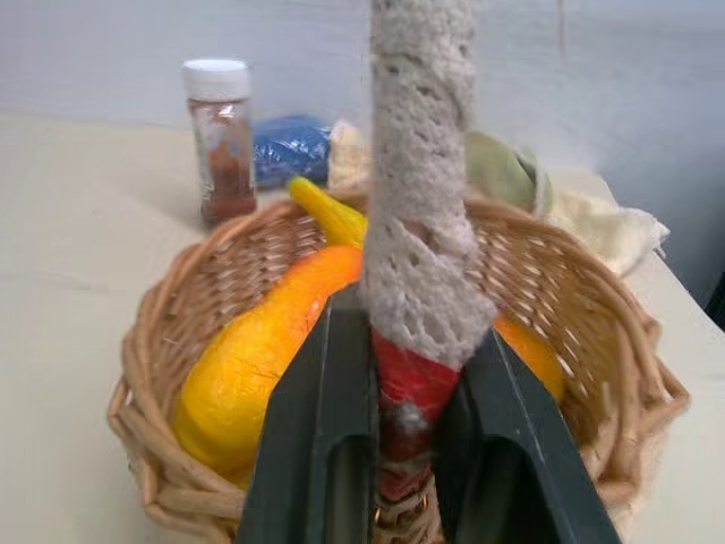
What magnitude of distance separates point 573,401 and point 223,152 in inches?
12.15

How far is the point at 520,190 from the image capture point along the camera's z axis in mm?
458

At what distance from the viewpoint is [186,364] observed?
0.628 ft

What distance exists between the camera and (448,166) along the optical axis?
0.06 m

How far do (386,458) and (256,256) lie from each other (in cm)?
18.4

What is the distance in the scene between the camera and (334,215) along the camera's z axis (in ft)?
0.77

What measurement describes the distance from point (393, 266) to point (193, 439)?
0.12m

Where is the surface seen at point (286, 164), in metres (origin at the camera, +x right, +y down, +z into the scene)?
(-0.076, -0.116, 0.487)

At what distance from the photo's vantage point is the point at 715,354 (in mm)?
315

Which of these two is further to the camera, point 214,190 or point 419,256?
point 214,190

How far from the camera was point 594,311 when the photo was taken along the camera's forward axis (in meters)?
0.20

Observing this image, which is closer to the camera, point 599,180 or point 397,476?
point 397,476

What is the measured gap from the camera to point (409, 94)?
2.41 inches

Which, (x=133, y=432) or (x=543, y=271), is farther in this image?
(x=543, y=271)

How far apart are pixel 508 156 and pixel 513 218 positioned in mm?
255

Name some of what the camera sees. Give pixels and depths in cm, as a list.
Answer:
- banana [327, 213]: 23.7 cm
- mango [267, 353]: 16.6 cm

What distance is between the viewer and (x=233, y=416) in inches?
5.98

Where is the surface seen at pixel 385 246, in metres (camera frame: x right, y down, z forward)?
(0.004, -0.003, 0.063)
